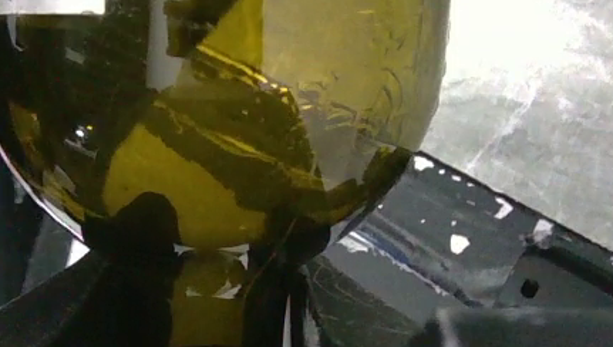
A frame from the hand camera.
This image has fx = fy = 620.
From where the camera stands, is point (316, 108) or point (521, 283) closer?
point (316, 108)

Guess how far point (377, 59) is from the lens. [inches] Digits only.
3.0

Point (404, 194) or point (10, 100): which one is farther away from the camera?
point (404, 194)

